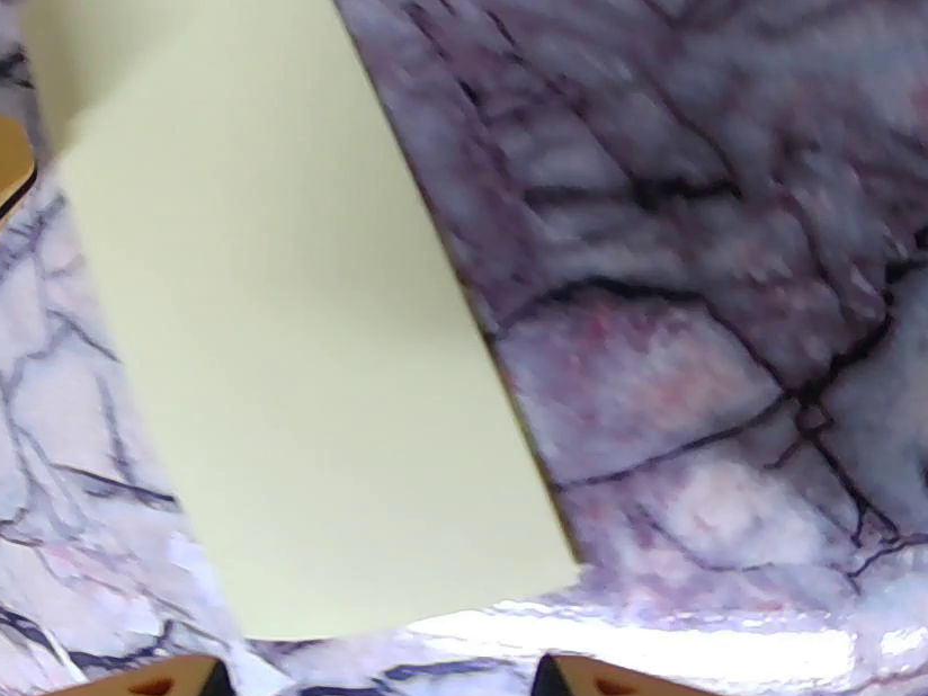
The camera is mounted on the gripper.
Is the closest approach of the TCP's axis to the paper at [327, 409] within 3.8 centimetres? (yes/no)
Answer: yes
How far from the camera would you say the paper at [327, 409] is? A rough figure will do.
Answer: It's about 16 centimetres away.
